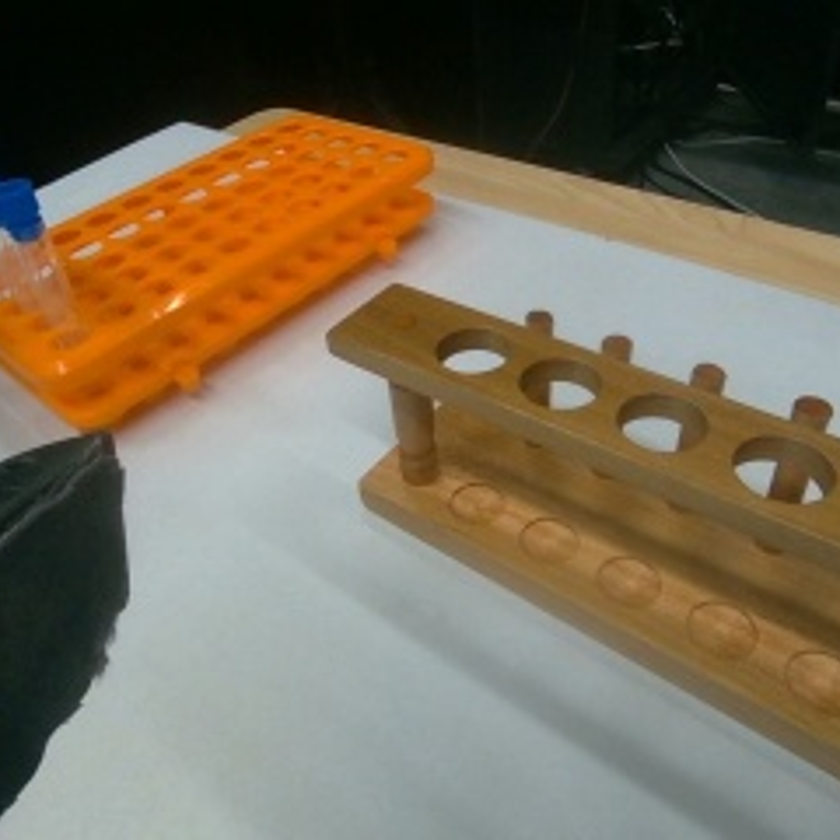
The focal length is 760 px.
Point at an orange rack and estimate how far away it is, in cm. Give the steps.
Pixel: (197, 253)
Endpoints: (1, 364), (429, 163)
Size in the image = √((429 − 1)² + (364 − 163)²) = 473 px
True size ≈ 23.8 cm
Distance from the camera = focal length × true size ÷ size in the image = 760 × 23.8 ÷ 473 = 38.2 cm
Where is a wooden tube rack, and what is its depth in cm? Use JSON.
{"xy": [691, 572], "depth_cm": 24.3}
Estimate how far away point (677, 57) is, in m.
1.771
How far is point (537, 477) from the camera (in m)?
0.278
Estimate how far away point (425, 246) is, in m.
0.439
